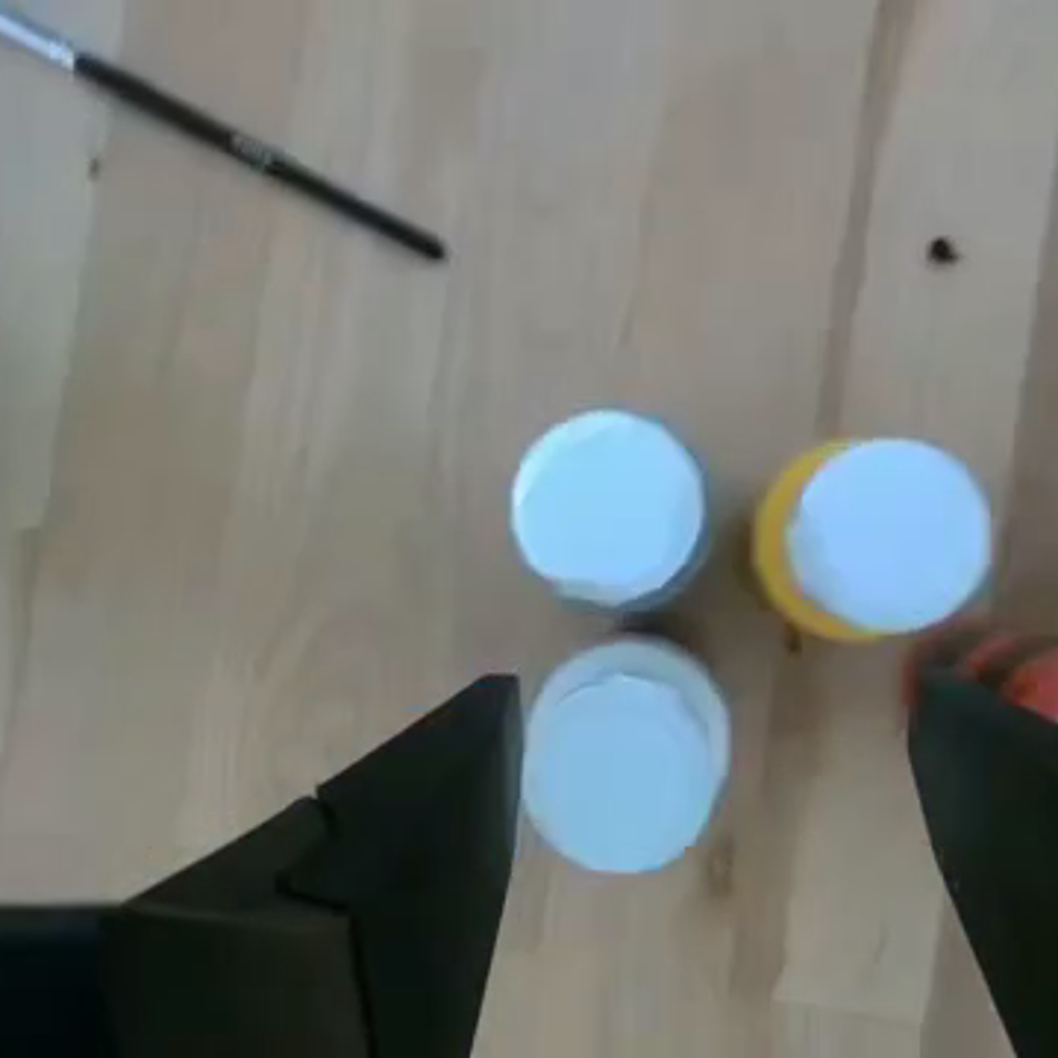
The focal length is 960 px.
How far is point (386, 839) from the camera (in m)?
0.07
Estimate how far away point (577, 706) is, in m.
0.13
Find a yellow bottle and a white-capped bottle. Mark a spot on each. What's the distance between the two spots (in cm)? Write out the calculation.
Yellow bottle: at (871, 542), depth ≈ 12.9 cm
White-capped bottle: at (627, 756), depth ≈ 12.9 cm
Offset in the image plane ≈ 4.4 cm
Depth offset = 12.9 - 12.9 = 0.0 cm
Distance = √(offset in the image plane² + depth offset²) = √(4.4² + 0.0²) = 4.4 cm
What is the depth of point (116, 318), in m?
0.23
